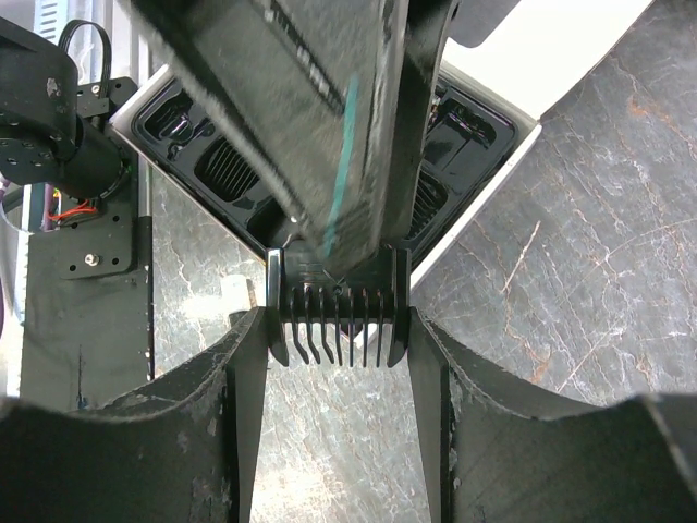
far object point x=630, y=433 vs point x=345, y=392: Point x=345, y=392
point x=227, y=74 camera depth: 9.7 cm
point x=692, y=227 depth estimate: 33.3 cm
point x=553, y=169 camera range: 35.7 cm
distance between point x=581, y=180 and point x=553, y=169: 2.3 cm
